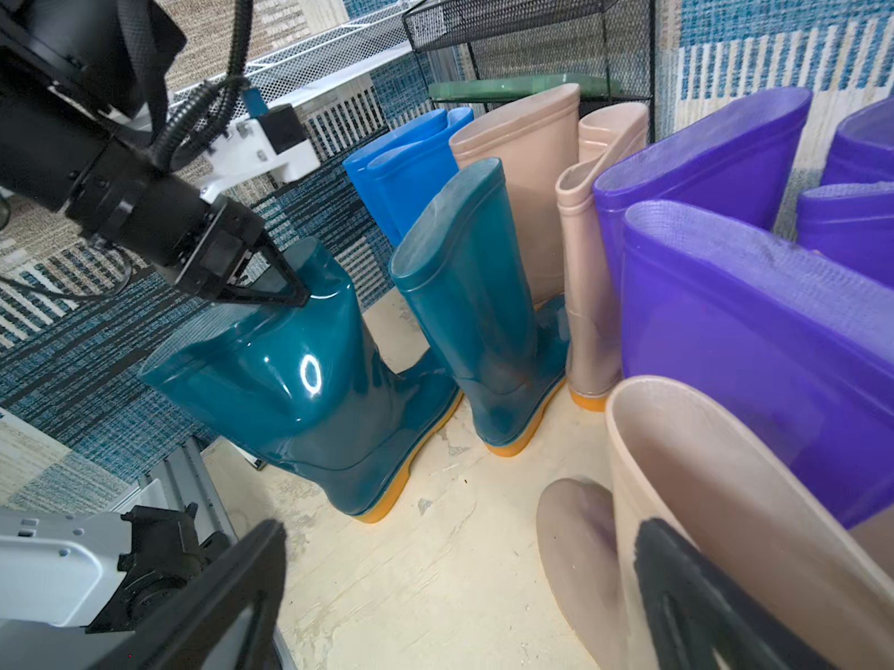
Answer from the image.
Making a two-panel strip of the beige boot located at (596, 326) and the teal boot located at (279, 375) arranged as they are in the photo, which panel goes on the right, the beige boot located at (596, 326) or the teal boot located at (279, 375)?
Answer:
the beige boot
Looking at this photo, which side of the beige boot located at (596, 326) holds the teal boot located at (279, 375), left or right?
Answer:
left
